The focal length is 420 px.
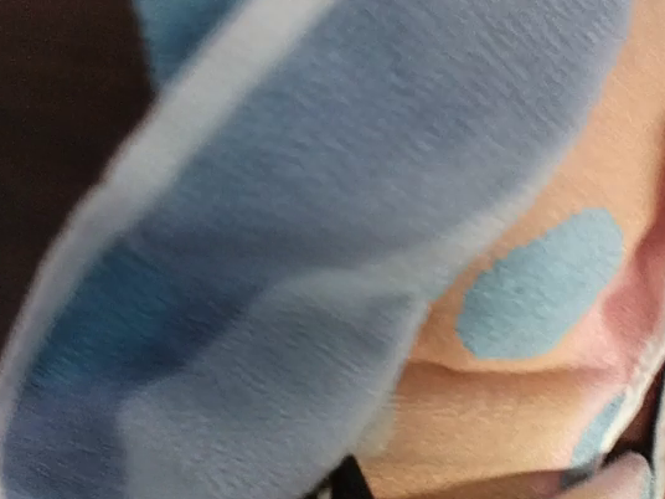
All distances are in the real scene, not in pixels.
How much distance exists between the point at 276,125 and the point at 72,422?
8.0 cm

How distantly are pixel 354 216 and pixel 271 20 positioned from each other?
42mm

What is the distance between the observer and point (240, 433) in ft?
0.248

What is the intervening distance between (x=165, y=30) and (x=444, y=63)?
58mm

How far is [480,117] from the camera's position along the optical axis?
80mm

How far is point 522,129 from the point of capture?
3.25 inches

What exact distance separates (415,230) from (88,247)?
6.8 cm

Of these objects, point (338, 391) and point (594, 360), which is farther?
point (594, 360)

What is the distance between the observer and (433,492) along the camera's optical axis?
96 millimetres

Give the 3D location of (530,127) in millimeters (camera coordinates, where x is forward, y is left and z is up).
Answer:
(83, -44, 27)

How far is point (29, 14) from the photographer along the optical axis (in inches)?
2.72

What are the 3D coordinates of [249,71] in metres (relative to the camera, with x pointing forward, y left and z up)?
(0.074, 0.016, 0.034)

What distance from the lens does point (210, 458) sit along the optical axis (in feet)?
0.244

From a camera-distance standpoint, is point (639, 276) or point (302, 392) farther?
point (639, 276)

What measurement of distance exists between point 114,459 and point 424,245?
85mm

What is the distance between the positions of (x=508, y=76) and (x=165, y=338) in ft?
0.297

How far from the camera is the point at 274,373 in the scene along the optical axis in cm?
7.9

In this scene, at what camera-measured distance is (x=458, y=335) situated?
92 millimetres

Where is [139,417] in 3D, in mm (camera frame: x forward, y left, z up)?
(78, 41, -36)

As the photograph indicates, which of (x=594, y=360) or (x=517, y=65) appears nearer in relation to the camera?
(x=517, y=65)

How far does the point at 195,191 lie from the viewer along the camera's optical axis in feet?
0.254
